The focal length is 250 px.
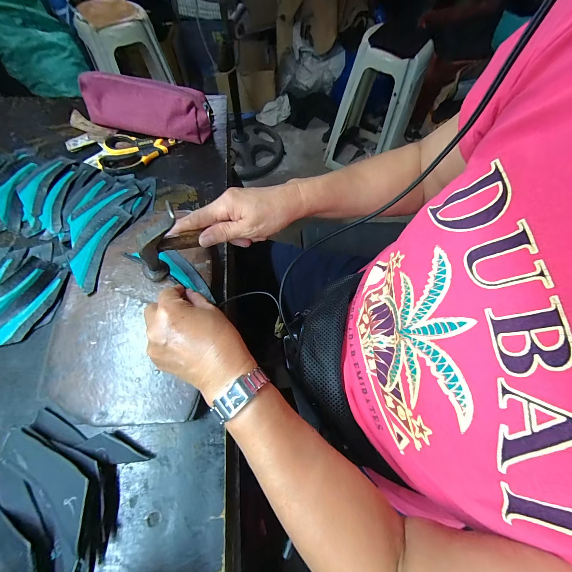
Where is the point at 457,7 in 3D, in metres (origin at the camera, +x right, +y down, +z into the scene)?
(0.876, -1.416, 1.291)

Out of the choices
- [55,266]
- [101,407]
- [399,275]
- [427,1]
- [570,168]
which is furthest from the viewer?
[427,1]

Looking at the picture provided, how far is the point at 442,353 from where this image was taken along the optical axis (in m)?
0.170

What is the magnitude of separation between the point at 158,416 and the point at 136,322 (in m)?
0.109

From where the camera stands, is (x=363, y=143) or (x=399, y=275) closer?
(x=399, y=275)

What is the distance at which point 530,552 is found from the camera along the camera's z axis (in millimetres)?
136

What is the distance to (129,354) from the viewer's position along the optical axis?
0.930 feet

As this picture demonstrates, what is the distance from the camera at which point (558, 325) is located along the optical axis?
13.1cm

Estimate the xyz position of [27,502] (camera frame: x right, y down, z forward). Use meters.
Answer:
(-0.231, 0.194, 0.227)

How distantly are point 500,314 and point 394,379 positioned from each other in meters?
0.087

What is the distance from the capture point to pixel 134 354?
283 millimetres

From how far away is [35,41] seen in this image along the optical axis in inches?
45.42

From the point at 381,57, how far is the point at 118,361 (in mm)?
1267

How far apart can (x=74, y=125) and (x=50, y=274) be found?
31.3cm

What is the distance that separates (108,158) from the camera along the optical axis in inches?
16.54

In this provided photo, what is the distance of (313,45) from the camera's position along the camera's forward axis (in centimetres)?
143.9

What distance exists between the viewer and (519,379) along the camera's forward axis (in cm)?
13.7

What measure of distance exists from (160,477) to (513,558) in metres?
0.277

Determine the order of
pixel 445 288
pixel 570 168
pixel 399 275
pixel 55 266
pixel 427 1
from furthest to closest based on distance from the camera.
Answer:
pixel 427 1
pixel 55 266
pixel 399 275
pixel 445 288
pixel 570 168

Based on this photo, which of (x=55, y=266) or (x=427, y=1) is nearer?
(x=55, y=266)

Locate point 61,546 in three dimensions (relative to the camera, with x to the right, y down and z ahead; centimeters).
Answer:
(-19.1, 22.2, 21.6)

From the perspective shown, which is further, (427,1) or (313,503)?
(427,1)

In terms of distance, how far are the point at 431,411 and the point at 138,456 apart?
0.901 ft
